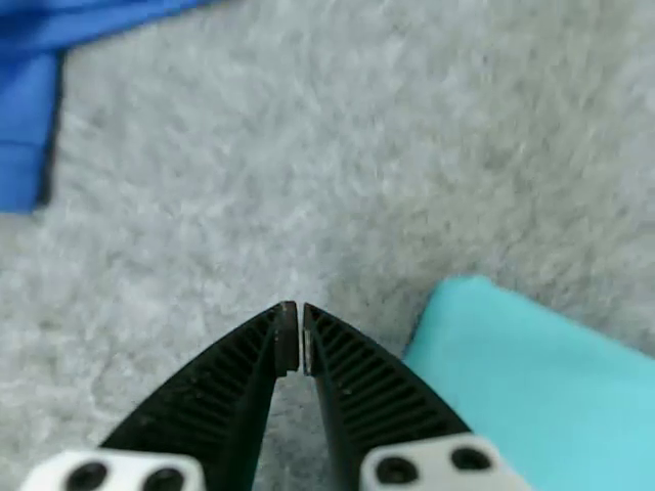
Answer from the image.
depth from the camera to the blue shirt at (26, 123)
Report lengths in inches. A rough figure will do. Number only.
5

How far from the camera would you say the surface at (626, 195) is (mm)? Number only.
159

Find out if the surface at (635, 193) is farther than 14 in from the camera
Nope.

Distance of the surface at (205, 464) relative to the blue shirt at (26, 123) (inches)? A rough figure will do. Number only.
4

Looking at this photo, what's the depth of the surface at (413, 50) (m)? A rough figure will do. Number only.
0.14

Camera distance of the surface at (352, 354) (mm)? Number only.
107

